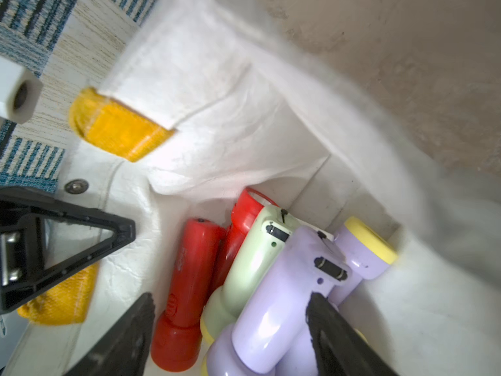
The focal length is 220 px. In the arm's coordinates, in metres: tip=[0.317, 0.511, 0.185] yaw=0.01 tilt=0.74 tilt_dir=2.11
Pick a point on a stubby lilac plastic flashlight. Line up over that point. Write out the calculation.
Stubby lilac plastic flashlight: pixel (280, 295)
Where the gripper would land: (265, 282)
Gap right in the image ≈ 0.011 m
Gap up in the image ≈ -0.005 m
Image right, in the arm's axes = (cos(yaw), sin(yaw)) = (cos(0.01), sin(0.01)) = (1.000, 0.010)
Image up, in the arm's axes = (-sin(yaw), cos(yaw)) = (-0.010, 1.000)
Move = gap right × image right + gap up × image up = 0.011 × (1.000, 0.010) + (-0.005) × (-0.010, 1.000) = (0.011, -0.005) m
New position = tip + move = (0.317, 0.511) + (0.011, -0.005) = (0.328, 0.506) m
Length of the move = √(0.011² + (-0.005)²) = 0.012 m
Lined up to begin with (within 0.02 m)? 0.012 < 0.02, so yes
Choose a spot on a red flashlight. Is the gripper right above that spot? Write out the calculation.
Red flashlight: pixel (189, 278)
Where the gripper would land: (265, 282)
Gap right in the image ≈ -0.079 m
Gap up in the image ≈ -0.011 m
Image right, in the arm's axes = (cos(yaw), sin(yaw)) = (cos(0.01), sin(0.01)) = (1.000, 0.010)
Image up, in the arm's axes = (-sin(yaw), cos(yaw)) = (-0.010, 1.000)
Move = gap right × image right + gap up × image up = -0.079 × (1.000, 0.010) + (-0.011) × (-0.010, 1.000) = (-0.079, -0.012) m
New position = tip + move = (0.317, 0.511) + (-0.079, -0.012) = (0.238, 0.499) m
Length of the move = √((-0.079)² + (-0.012)²) = 0.080 m
Lined up (within 0.02 m)? 0.080 ≥ 0.02, so no
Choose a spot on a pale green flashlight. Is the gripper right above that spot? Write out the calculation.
Pale green flashlight: pixel (247, 260)
Where the gripper would land: (265, 282)
Gap right in the image ≈ -0.022 m
Gap up in the image ≈ 0.007 m
Image right, in the arm's axes = (cos(yaw), sin(yaw)) = (cos(0.01), sin(0.01)) = (1.000, 0.010)
Image up, in the arm's axes = (-sin(yaw), cos(yaw)) = (-0.010, 1.000)
Move = gap right × image right + gap up × image up = -0.022 × (1.000, 0.010) + 0.007 × (-0.010, 1.000) = (-0.022, 0.007) m
New position = tip + move = (0.317, 0.511) + (-0.022, 0.007) = (0.295, 0.518) m
Length of the move = √((-0.022)² + 0.007²) = 0.023 m
Lined up (within 0.02 m)? 0.023 ≥ 0.02, so no
